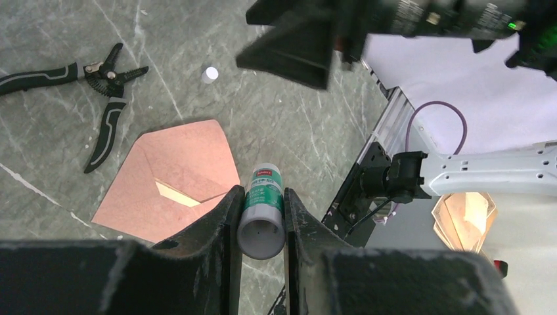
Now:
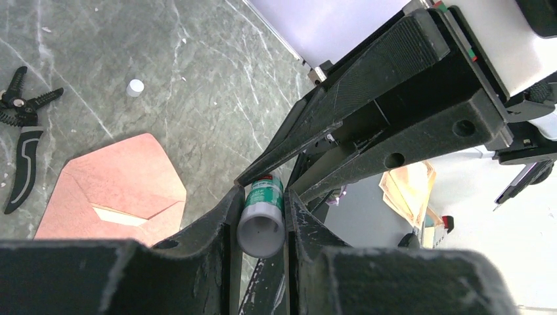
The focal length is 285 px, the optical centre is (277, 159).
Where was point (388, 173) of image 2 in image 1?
[443, 201]
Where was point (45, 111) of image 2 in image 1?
[130, 86]
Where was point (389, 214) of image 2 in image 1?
[436, 244]
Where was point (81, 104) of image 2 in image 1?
[160, 83]
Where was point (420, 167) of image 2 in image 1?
[480, 201]
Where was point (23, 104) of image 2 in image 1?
[114, 76]
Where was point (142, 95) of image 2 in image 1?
[214, 83]
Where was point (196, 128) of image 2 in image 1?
[259, 122]
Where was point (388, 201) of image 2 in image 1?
[439, 230]
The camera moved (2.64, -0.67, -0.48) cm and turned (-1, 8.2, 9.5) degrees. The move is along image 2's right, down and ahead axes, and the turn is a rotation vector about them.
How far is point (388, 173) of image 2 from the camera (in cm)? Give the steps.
Same point in image 1: (443, 201)
Lens distortion: small
Corrected for the turn = (443, 201) rotated by (1, -8.2, -9.5) degrees = (396, 170)
Disparity in x = 396 - 388 = 8 px, too small to triangulate
Depth by eye ~ 84.6 cm
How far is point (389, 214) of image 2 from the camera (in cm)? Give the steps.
Same point in image 1: (436, 244)
Lens distortion: small
Corrected for the turn = (436, 244) rotated by (1, -8.2, -9.5) degrees = (396, 211)
Disparity in x = 396 - 389 = 7 px, too small to triangulate
Depth by eye ~ 81.5 cm
